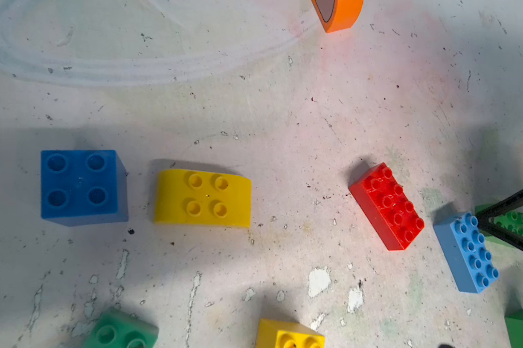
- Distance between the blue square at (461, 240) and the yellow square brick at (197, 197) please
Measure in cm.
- 23.0 centimetres.
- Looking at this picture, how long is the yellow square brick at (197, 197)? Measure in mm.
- 60 millimetres.
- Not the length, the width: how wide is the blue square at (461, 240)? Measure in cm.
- 3.6 centimetres.
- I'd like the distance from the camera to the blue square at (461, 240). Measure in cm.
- 25.9 centimetres.
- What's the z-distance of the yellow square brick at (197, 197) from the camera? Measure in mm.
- 181 millimetres.
